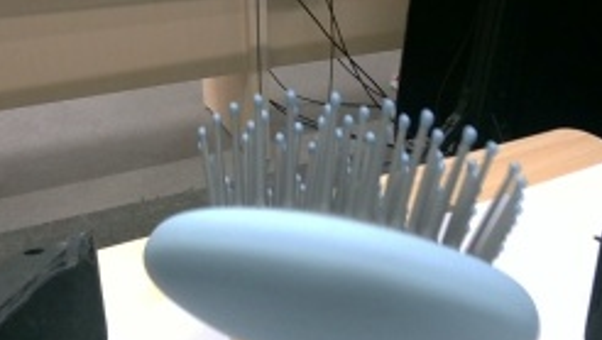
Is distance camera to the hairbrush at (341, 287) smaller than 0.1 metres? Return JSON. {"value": true}
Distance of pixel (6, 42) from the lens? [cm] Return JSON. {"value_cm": 139.4}
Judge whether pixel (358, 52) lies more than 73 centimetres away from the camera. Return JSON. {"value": true}
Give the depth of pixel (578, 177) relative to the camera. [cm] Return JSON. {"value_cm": 47.5}
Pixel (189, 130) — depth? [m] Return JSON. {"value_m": 2.155}
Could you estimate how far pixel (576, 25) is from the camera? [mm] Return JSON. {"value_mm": 1211}
